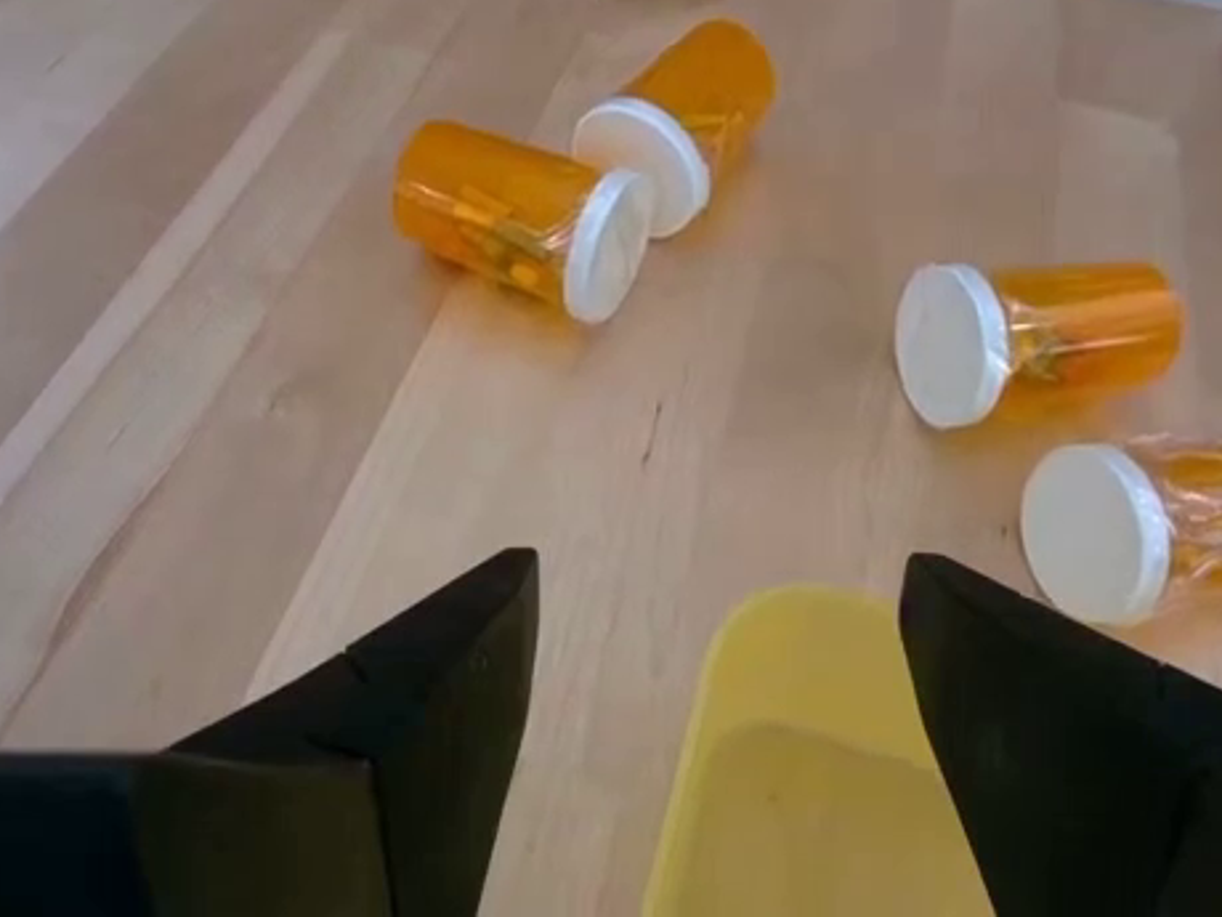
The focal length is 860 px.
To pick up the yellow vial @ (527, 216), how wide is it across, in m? Roughly 0.039 m.
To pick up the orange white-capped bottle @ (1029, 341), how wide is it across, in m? Roughly 0.041 m.
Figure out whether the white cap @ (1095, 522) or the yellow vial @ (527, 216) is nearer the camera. Pretty sure it's the white cap.
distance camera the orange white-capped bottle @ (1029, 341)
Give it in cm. Around 23.1 cm.
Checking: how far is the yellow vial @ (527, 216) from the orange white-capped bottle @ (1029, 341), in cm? Approximately 14.3 cm.
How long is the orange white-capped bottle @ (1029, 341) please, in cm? Estimated 7.9 cm.
